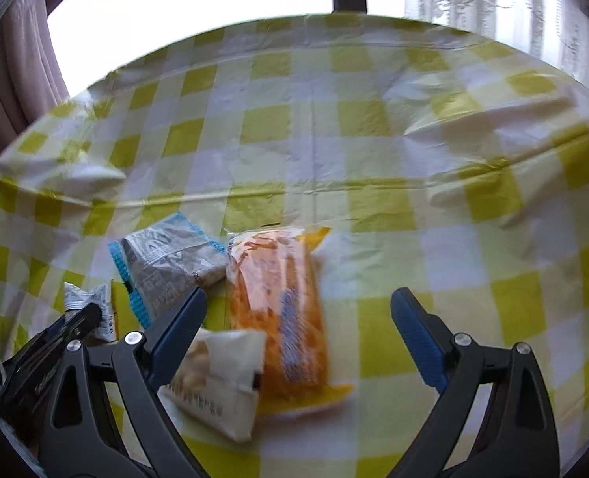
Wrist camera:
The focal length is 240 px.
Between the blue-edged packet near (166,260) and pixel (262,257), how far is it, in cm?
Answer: About 6.8 cm.
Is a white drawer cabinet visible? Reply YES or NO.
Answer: NO.
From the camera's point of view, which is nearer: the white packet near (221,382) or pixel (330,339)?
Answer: The white packet near (221,382).
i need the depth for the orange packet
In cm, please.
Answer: About 12.7 cm.
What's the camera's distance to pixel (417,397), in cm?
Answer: About 11.1 cm.
